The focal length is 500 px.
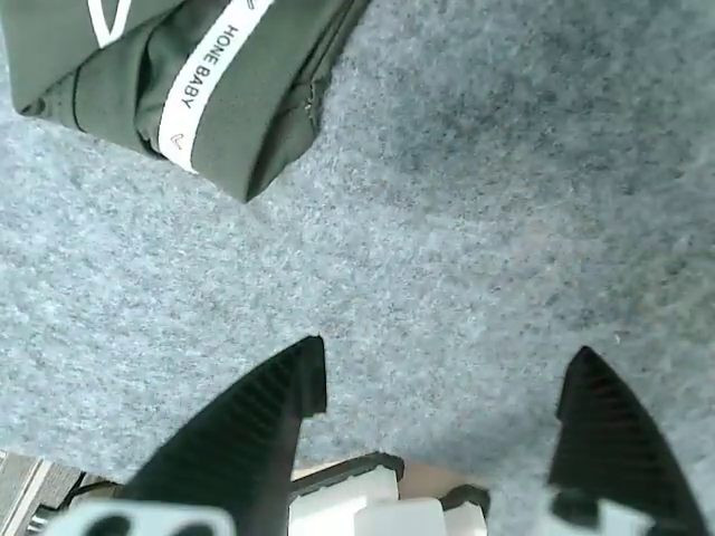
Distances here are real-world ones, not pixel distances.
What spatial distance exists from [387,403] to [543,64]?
147 millimetres

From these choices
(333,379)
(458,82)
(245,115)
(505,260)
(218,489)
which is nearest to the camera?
(218,489)

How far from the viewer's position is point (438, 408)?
0.228m

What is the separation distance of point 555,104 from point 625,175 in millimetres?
39

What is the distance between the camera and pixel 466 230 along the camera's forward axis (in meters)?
0.187

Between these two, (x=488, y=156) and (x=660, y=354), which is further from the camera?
(x=660, y=354)

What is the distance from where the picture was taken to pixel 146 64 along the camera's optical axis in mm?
140

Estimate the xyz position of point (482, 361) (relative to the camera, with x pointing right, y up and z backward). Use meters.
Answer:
(0.054, -0.039, -0.217)

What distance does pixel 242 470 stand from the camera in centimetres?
8.9

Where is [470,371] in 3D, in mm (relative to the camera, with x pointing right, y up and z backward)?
(50, -44, -219)

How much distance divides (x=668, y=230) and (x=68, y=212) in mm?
219

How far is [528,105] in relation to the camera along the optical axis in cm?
16.6

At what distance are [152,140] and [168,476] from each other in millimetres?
97

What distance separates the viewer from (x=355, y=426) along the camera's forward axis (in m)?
0.230

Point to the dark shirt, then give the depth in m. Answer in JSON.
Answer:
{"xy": [223, 78], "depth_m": 0.138}

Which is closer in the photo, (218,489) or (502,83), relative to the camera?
(218,489)

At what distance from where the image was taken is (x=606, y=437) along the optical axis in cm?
9.3

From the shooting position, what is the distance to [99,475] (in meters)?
0.244
